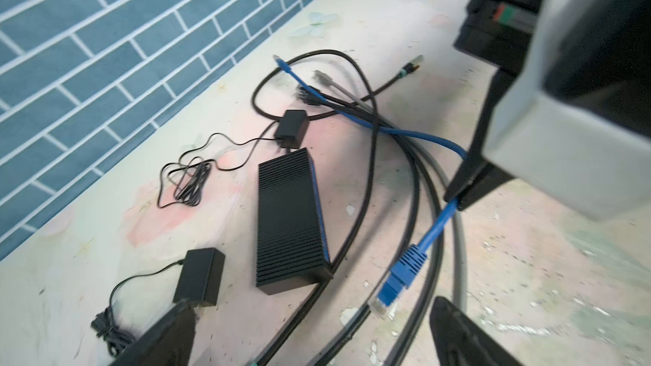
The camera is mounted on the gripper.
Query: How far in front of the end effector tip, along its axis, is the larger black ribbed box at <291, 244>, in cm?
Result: Approx. 11.8 centimeters
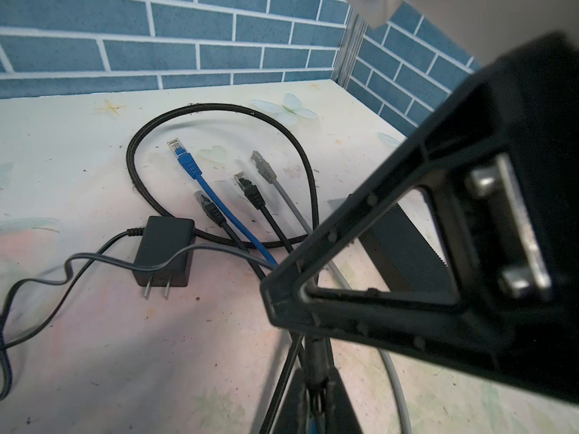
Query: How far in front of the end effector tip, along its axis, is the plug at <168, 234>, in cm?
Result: Approx. 11.9 centimeters
